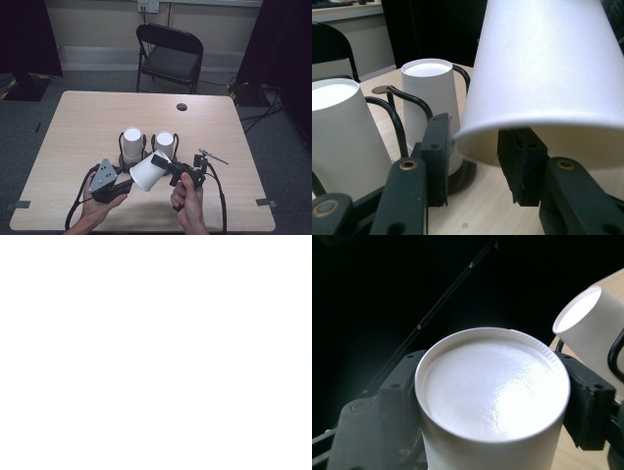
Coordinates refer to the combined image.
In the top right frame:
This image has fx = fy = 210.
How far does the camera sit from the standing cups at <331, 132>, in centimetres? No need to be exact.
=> I'd say 14 centimetres.
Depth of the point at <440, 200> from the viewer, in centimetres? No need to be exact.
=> About 8 centimetres.
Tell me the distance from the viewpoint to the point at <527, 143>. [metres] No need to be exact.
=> 0.08 metres from the camera.
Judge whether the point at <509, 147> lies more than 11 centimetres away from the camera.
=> no
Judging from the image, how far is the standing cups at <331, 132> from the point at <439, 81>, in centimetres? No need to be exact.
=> Around 10 centimetres, point to point.
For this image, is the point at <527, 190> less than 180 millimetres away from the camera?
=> yes
